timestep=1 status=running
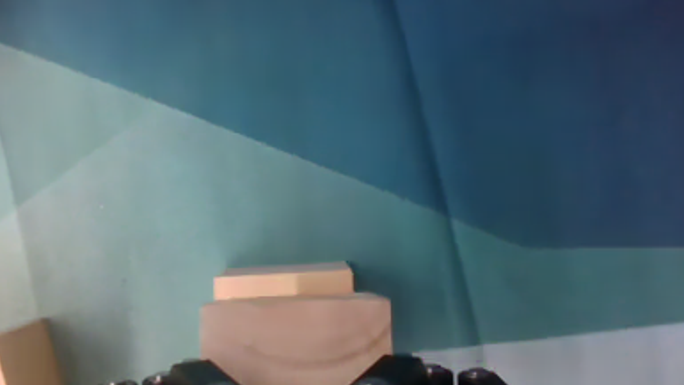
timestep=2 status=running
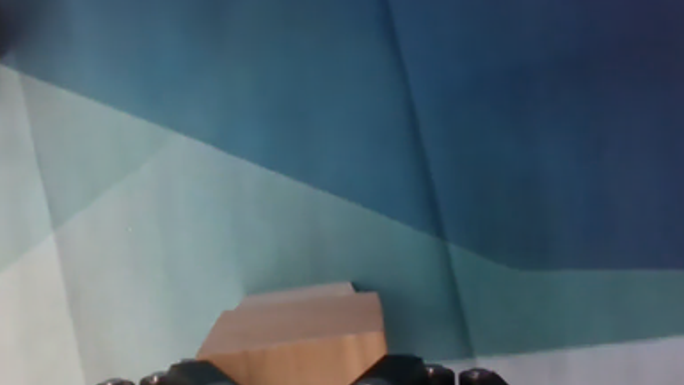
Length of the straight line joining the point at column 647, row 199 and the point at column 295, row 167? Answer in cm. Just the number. 19.1
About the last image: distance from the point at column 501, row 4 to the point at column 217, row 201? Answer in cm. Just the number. 19.0
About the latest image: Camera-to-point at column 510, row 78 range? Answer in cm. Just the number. 44.0
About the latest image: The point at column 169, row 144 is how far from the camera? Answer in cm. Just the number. 43.5
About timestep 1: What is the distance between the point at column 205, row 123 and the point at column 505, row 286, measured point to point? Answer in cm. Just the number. 17.0
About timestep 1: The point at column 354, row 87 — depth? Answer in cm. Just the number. 40.3
